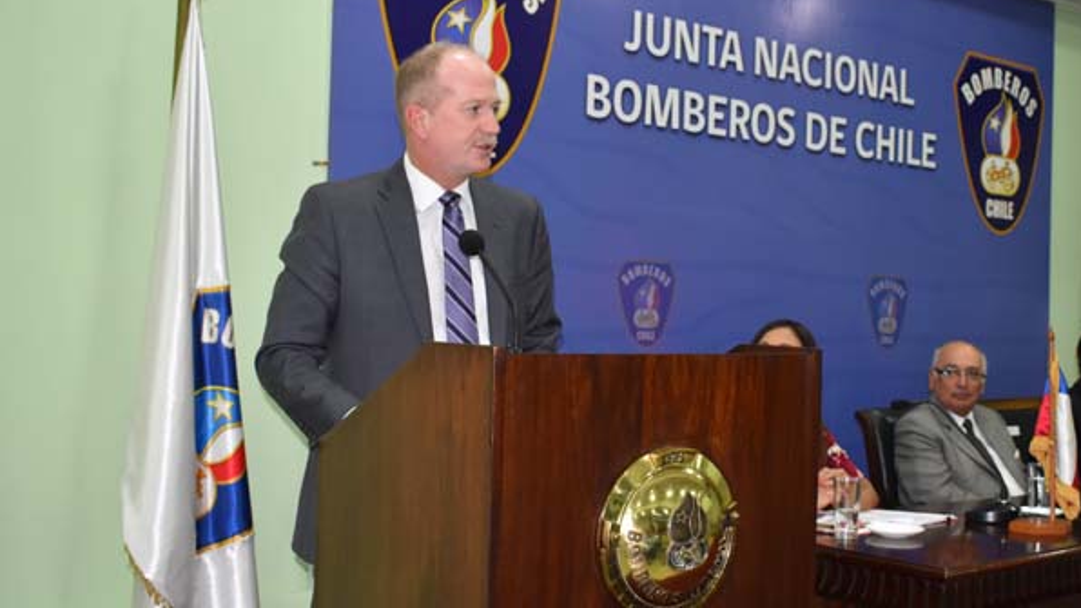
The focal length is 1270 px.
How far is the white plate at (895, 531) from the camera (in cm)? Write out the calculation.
Opposite edges: (865, 527), (925, 531)
True size parallel to the image plane ≈ 13.7 cm
Size in pixels = √((925 − 865)² + (531 − 527)²) = 60 px
Distance = focal length × true size / size in pixels = 1270 × 13.7 / 60 = 290.0 cm
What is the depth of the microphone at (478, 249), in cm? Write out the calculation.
Opposite edges: (466, 229), (512, 320)
True size parallel to the image plane ≈ 14.5 cm
Size in pixels = √((512 − 466)² + (320 − 229)²) = 102 px
Distance = focal length × true size / size in pixels = 1270 × 14.5 / 102 = 180.5 cm
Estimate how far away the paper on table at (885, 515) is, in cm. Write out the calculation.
Opposite edges: (816, 523), (954, 517)
True size parallel to the image plane ≈ 33.8 cm
Size in pixels = √((954 − 816)² + (523 − 517)²) = 138 px
Distance = focal length × true size / size in pixels = 1270 × 33.8 / 138 = 311.1 cm
